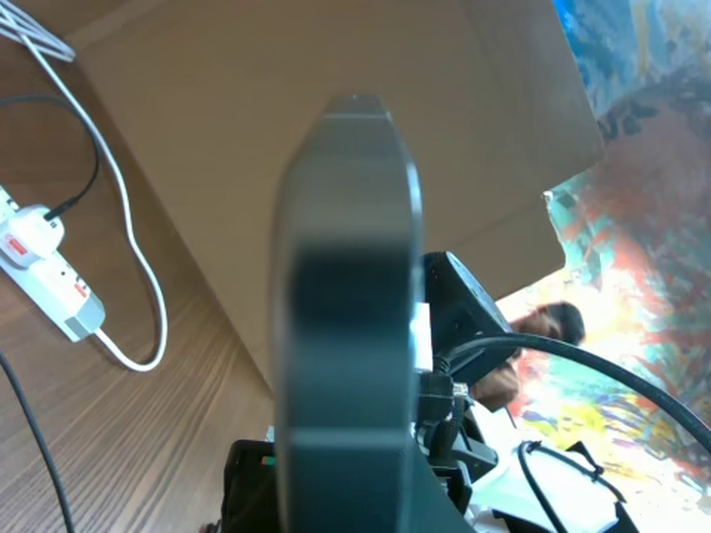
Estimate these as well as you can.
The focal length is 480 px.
Looking at the spot at (456, 104) and the spot at (202, 478), the one further back is the spot at (456, 104).
The spot at (667, 302) appears at a camera distance of 93.8in.
In this image, the depth of the spot at (168, 71) is roughly 33.4in.
